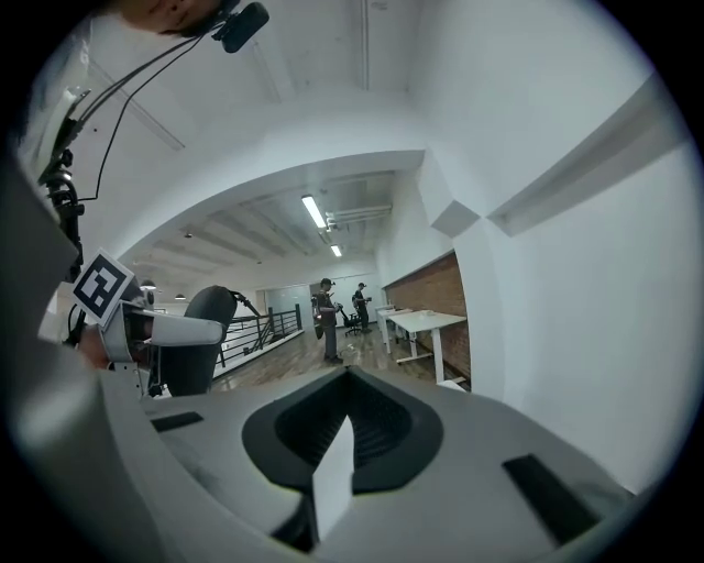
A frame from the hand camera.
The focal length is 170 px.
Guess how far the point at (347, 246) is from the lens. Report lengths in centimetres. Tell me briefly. From the lens, the point at (347, 246) is about 555.6 centimetres away.
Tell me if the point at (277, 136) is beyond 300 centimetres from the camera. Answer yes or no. no
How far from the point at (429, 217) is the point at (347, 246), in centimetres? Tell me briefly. Straight-line distance, the point at (347, 246) to the point at (429, 217): 441.6 centimetres.
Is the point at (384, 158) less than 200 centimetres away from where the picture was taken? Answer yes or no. yes
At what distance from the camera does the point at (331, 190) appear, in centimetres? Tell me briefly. Looking through the camera, the point at (331, 190) is about 279.6 centimetres away.
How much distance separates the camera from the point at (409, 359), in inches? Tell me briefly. The point at (409, 359) sits 85.4 inches from the camera.
